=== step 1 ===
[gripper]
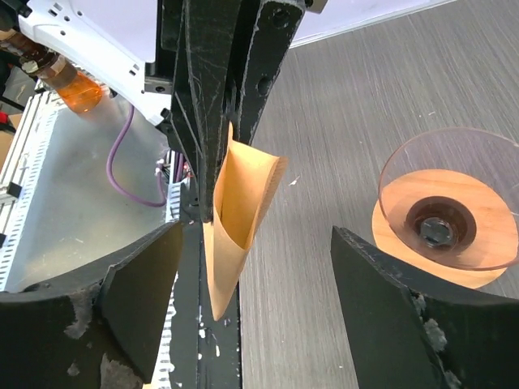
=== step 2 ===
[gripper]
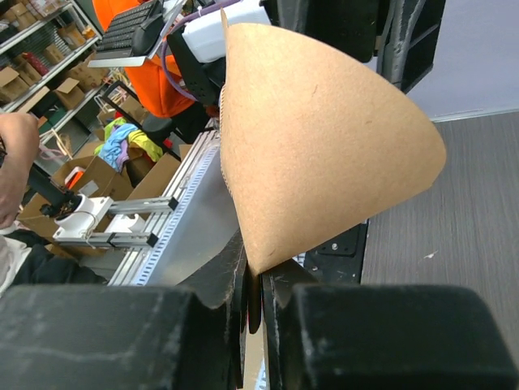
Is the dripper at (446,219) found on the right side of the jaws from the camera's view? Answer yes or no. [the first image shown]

Yes

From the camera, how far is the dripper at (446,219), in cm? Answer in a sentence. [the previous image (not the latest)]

The camera is 30.4 cm from the dripper at (446,219).

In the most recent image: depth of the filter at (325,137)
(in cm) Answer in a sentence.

I'd estimate 7.7 cm.

